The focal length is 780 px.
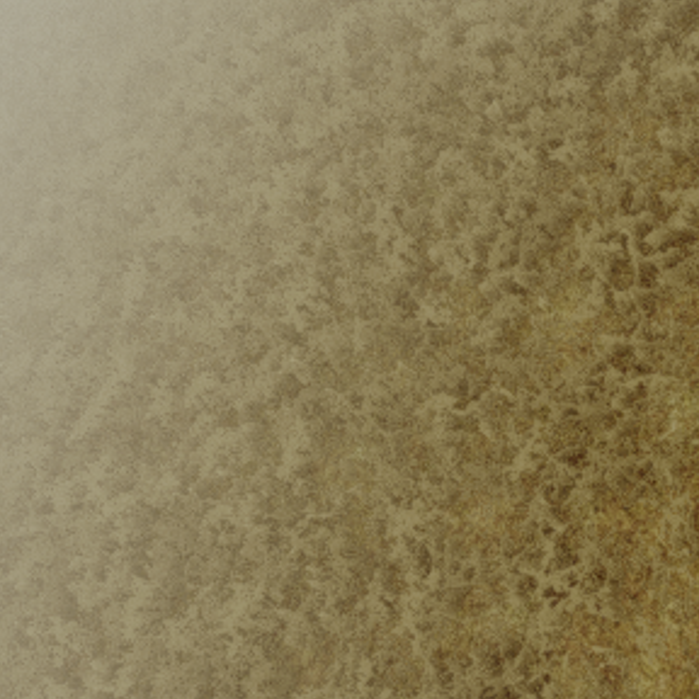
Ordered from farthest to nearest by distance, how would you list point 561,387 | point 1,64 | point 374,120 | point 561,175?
point 1,64, point 374,120, point 561,175, point 561,387

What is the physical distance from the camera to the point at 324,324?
30.4ft

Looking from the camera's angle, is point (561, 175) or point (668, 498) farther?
point (561, 175)

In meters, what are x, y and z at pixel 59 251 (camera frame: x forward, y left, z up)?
(13.87, 4.65, 1.75)

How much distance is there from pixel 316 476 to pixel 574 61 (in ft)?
18.4

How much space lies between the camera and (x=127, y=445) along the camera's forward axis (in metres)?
11.1

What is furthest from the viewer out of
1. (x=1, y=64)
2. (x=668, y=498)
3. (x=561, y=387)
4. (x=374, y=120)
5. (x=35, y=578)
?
(x=1, y=64)

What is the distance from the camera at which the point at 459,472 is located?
319 inches

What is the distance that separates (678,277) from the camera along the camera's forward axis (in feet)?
22.9

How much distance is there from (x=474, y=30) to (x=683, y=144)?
3.45m

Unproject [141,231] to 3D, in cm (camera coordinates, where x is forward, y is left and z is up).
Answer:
(1227, 300, 185)

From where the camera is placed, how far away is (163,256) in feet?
37.5

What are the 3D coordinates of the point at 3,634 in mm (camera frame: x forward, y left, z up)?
(11075, 3967, -3253)

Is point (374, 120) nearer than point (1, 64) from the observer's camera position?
Yes

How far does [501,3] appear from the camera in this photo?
906 centimetres

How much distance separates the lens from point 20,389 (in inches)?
491

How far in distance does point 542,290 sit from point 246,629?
4553 mm

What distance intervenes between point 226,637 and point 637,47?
767 centimetres

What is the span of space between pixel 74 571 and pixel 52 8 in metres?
12.4

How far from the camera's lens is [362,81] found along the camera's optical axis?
10824 mm

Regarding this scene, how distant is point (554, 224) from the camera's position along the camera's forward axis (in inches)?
314

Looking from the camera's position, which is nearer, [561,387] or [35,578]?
[561,387]

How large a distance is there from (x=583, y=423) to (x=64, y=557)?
7.13m
